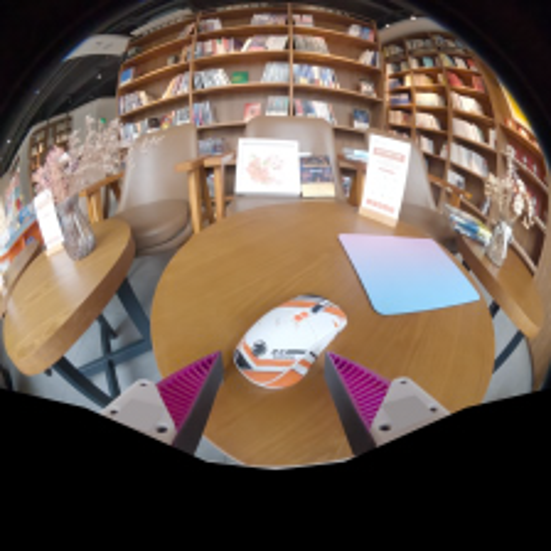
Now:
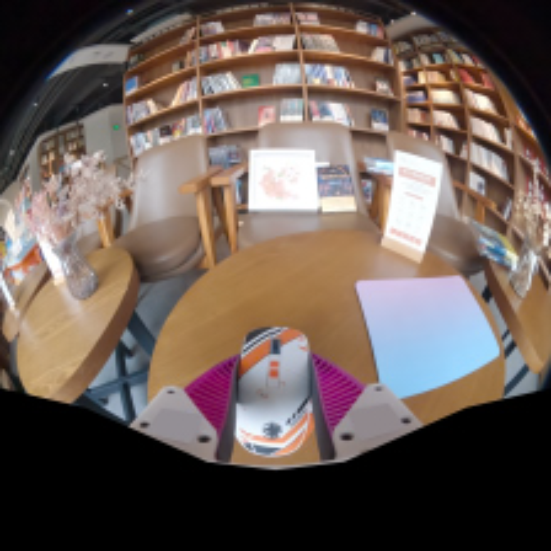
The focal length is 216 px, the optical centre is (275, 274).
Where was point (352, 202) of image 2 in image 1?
[332, 189]
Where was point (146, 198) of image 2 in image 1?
[136, 181]
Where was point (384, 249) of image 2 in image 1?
[362, 217]
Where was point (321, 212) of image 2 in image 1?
[302, 196]
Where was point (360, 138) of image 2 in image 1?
[341, 136]
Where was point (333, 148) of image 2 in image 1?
[315, 140]
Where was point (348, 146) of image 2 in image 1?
[329, 139]
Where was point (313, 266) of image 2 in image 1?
[300, 224]
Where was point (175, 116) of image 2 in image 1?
[164, 109]
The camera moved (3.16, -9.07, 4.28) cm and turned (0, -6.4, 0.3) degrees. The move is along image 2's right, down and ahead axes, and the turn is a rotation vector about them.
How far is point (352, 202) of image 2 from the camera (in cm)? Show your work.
Same point in image 1: (332, 189)
Lens distortion: too large to triangulate
Depth by eye ≈ 82.5 cm
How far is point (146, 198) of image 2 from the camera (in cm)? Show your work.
Same point in image 1: (136, 181)
Lens distortion: too large to triangulate
Depth by eye ≈ 91.7 cm
